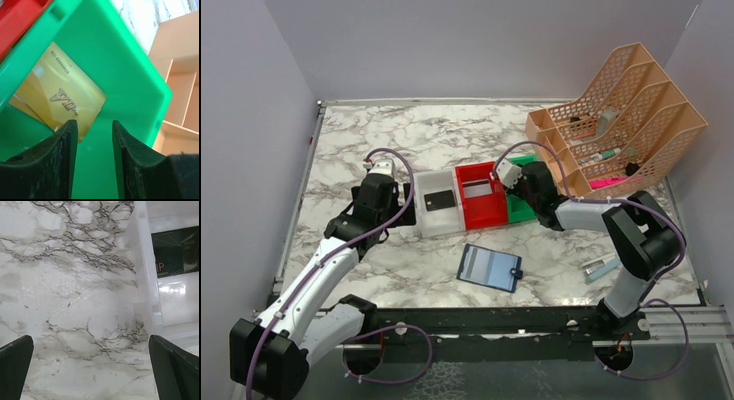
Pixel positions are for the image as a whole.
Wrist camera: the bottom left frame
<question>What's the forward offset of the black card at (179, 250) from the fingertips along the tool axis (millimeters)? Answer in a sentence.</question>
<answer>The forward offset of the black card at (179, 250) from the gripper's fingertips along the gripper's axis is 152 millimeters.</answer>
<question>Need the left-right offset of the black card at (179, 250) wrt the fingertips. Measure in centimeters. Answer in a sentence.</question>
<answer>The sideways correction needed to align the end effector with the black card at (179, 250) is 11.1 centimeters right.</answer>
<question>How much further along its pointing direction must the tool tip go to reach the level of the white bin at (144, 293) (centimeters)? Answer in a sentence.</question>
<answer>The gripper's remaining advance to be level with the white bin at (144, 293) is 6.6 centimeters.</answer>
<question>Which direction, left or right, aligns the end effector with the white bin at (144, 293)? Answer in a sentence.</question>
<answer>The white bin at (144, 293) is positioned to the gripper's right.</answer>
